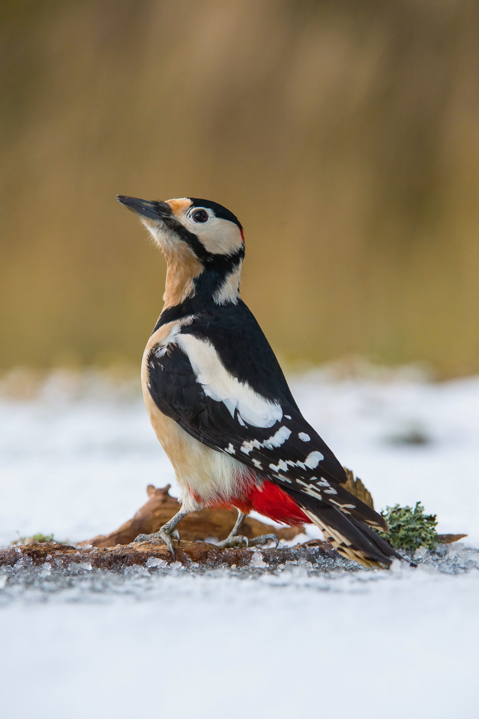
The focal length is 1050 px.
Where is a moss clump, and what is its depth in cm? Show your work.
Location: (410, 527)
Edges: (381, 513), (437, 537)
Apparent span = √((437 − 381)² + (537 − 513)²) = 61 px
Physical span ≈ 3.4 cm
Distance from the camera = focal length × physical span ÷ apparent span = 1050 × 3.4 ÷ 61 = 58.5 cm
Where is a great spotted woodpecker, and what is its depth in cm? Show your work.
Location: (235, 394)
Edges: (146, 201), (365, 563)
Apparent span = √((365 − 146)² + (563 − 201)²) = 423 px
Physical span ≈ 22.5 cm
Distance from the camera = focal length × physical span ÷ apparent span = 1050 × 22.5 ÷ 423 = 55.9 cm
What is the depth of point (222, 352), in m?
0.56
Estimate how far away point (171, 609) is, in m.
0.48
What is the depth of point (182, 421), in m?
0.55
